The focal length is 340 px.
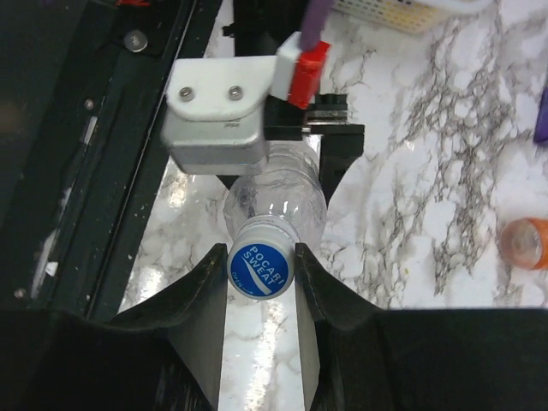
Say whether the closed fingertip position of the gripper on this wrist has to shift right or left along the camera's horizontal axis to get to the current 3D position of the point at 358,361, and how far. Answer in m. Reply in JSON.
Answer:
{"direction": "right", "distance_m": 0.017}

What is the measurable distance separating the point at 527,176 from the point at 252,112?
485mm

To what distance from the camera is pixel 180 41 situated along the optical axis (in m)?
0.445

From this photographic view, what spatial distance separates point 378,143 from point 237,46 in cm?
29.0

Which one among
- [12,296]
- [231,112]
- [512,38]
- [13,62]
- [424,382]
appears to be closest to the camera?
[424,382]

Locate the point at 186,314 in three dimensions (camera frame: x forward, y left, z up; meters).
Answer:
(0.075, 0.020, -0.024)

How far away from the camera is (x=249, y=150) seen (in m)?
0.130

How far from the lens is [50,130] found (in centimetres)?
41.1

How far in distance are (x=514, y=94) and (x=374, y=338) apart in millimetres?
574

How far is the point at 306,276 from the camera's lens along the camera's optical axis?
0.337 ft

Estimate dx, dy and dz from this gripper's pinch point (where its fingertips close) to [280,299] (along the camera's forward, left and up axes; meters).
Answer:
(0.265, -0.011, -0.093)

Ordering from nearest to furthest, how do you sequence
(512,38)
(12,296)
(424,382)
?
(424,382) → (12,296) → (512,38)

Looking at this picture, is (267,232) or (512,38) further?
(512,38)

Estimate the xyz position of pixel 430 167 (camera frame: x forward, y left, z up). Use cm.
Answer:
(45.0, -20.7, 5.4)

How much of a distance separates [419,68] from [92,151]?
449 millimetres

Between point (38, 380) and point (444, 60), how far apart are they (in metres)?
0.557

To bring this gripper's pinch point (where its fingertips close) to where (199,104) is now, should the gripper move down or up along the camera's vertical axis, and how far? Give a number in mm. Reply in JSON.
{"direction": "up", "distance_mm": 60}

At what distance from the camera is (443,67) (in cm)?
46.9

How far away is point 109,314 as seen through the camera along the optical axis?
397mm

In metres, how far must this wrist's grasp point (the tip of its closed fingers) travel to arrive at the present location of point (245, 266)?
0.013

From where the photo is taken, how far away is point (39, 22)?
0.427m

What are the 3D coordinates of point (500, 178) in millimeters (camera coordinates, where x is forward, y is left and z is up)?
(457, -308, 39)

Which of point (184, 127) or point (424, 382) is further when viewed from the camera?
point (184, 127)

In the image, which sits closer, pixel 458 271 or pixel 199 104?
pixel 199 104

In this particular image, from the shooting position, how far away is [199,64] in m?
0.139

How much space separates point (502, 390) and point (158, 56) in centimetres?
49.0

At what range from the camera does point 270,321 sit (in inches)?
16.13
